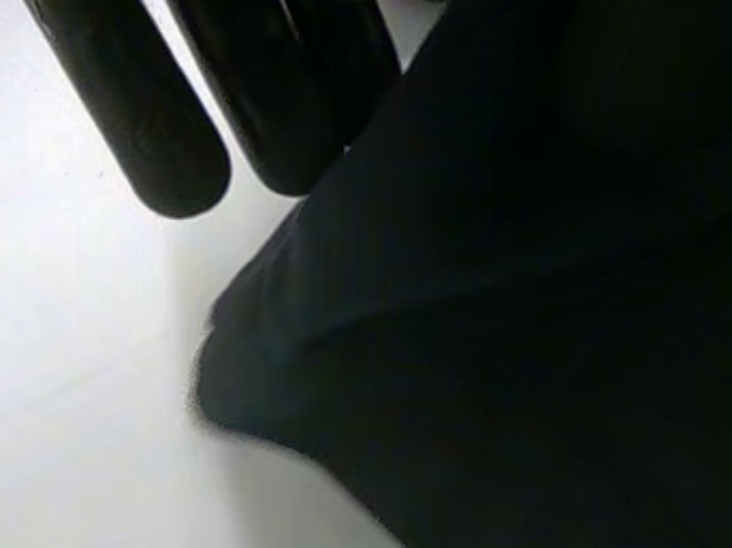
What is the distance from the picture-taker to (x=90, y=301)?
0.25 meters

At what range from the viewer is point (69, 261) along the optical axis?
0.27 m

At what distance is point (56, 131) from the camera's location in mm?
352

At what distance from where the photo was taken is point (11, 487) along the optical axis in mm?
210

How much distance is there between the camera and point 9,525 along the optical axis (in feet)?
0.66
